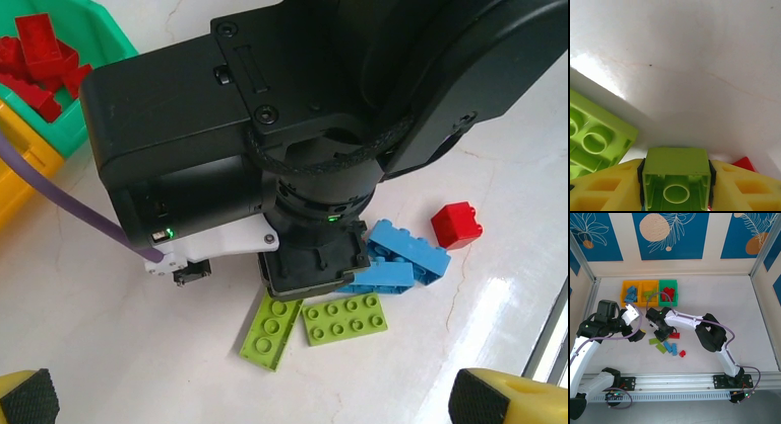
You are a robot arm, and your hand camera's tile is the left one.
(1) Edge to edge, how wide is the red brick seen at (455, 223) (centimetres)? Return JSON.
Solution: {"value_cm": 3.4}
(2) Please tell me the depth of the red brick seen at (455, 223) as seen from the camera. In centimetres, please. Return JSON.
Solution: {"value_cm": 32.2}
